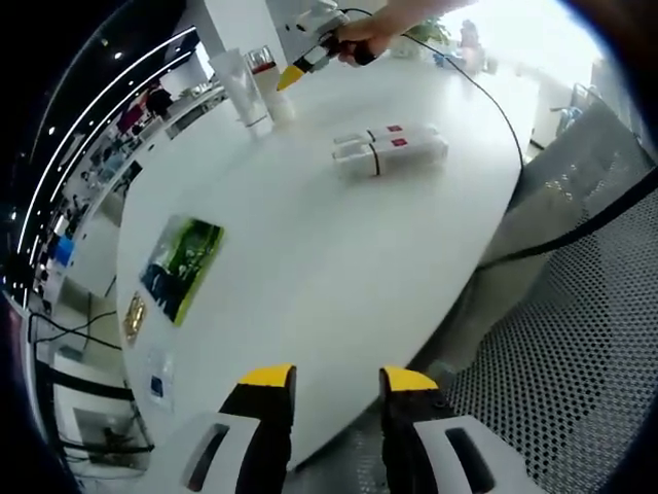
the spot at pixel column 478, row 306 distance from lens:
144 millimeters
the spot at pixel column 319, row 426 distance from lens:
117 millimeters
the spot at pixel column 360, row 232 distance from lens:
179 millimeters
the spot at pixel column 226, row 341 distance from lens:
158 millimeters
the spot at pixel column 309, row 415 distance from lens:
122 millimeters
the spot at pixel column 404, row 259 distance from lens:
160 millimeters
